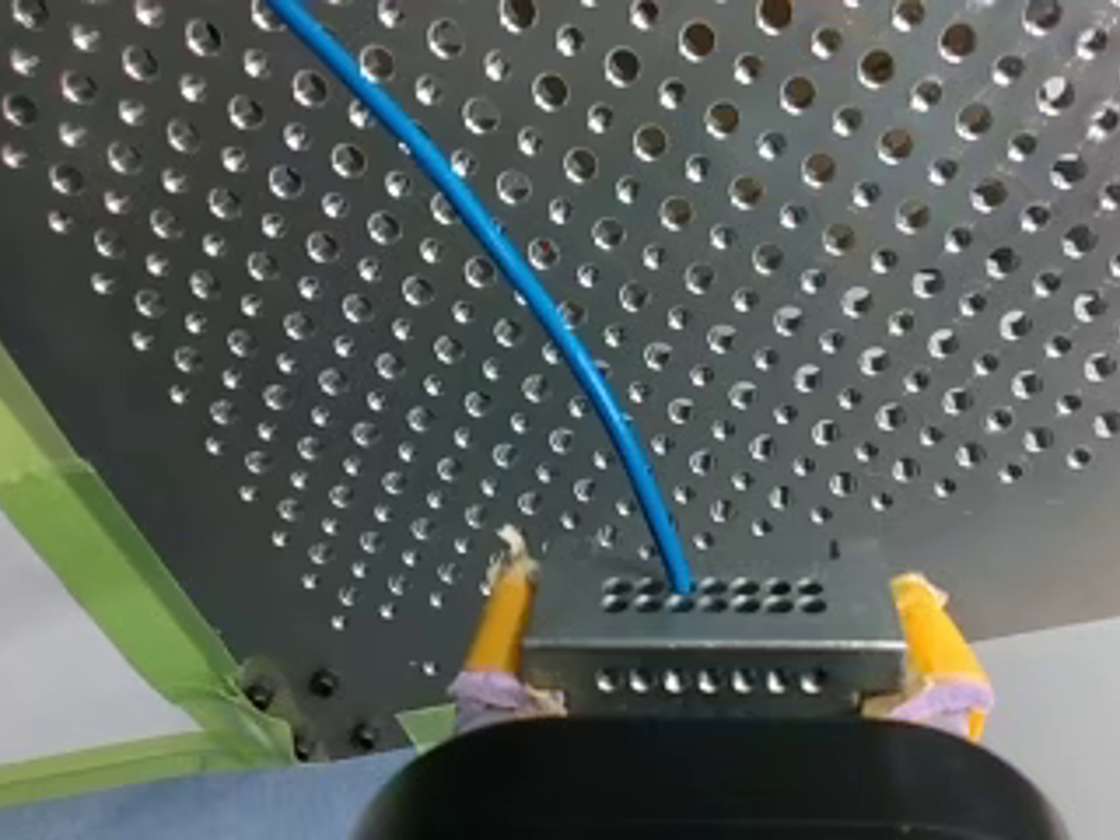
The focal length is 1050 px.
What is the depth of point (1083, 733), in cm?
39.9
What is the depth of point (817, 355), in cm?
30.8
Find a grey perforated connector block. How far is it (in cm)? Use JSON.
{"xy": [761, 645], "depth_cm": 10.9}
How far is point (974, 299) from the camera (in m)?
0.297
